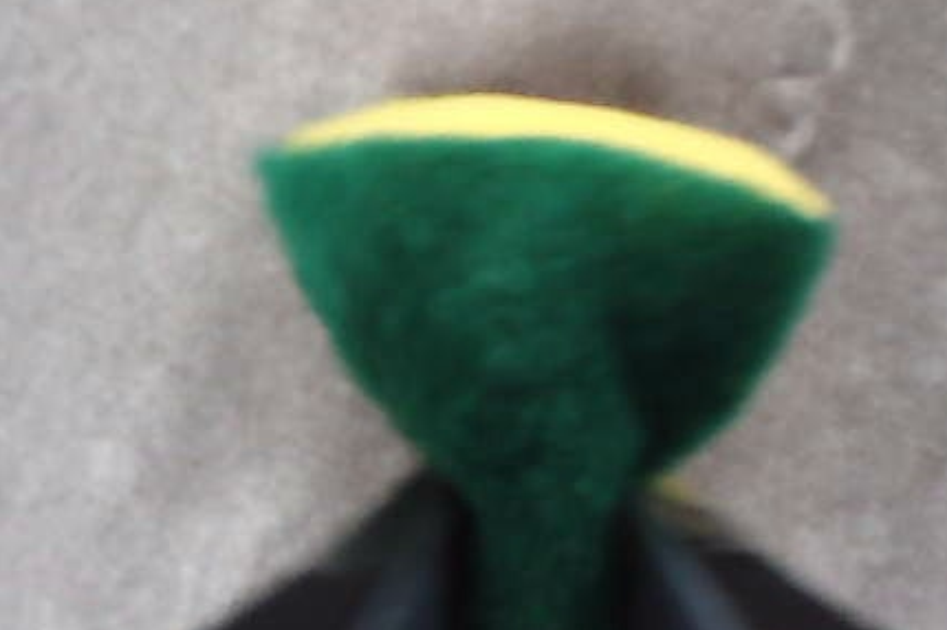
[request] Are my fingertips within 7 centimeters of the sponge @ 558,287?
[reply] Yep.
